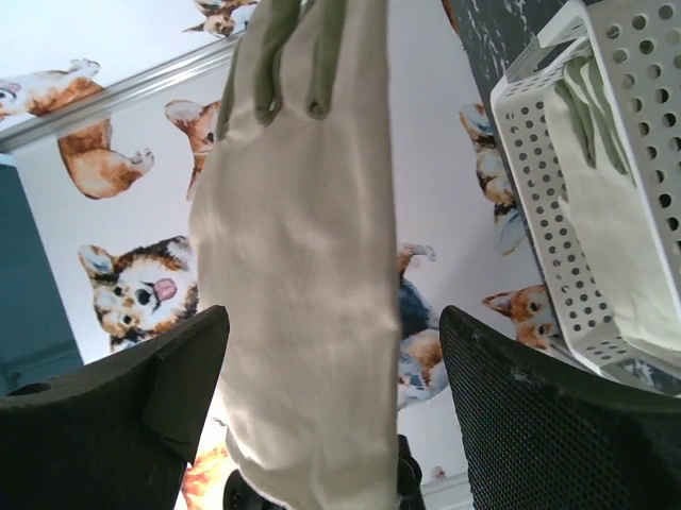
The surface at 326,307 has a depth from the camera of 17.2 cm.
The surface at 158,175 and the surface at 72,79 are 22.5 cm apart.
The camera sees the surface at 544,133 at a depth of 43.3 cm.
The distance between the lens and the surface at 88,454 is 6.6 cm.
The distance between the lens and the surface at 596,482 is 6.2 cm.
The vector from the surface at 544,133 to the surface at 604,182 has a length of 11.9 cm.
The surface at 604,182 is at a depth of 33.6 cm.
